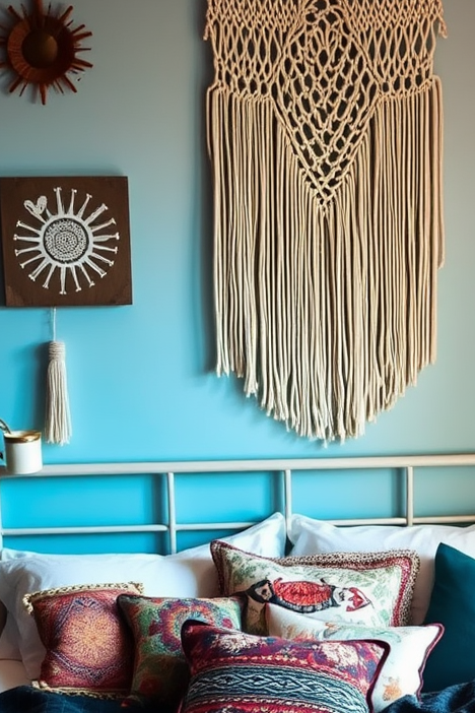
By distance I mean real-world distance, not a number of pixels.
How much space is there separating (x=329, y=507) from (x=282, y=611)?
0.64 m

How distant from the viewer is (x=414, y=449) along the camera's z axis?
3395 millimetres

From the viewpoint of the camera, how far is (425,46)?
131 inches

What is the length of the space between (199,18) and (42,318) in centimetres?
86

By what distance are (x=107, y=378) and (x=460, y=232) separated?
1.01 metres

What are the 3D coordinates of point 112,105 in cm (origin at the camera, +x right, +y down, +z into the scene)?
(-32, -63, 330)

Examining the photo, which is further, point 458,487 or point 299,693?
point 458,487

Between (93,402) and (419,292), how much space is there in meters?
0.91

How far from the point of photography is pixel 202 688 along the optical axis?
8.13ft

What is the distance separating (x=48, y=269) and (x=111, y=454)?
505 mm

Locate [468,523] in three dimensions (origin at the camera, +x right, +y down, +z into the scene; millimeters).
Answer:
(632, 456, 3394)

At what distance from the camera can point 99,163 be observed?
3307 mm

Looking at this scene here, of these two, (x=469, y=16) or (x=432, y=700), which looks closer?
(x=432, y=700)

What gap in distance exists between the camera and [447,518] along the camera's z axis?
3.39m

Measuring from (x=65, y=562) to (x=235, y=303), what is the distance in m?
0.80

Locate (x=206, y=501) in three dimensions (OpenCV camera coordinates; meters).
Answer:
(-0.08, 0.39, 3.37)

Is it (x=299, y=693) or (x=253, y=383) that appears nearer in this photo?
(x=299, y=693)

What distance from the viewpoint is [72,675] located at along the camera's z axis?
9.22 ft

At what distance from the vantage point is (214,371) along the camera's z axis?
3351 mm

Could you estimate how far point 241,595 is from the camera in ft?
9.71

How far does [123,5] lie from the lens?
3289mm
